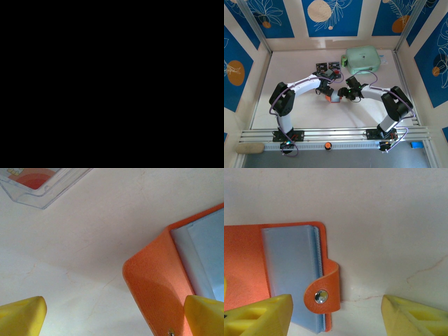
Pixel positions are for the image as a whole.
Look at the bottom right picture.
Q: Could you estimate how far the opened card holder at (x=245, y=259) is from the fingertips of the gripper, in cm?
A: roughly 10.2 cm
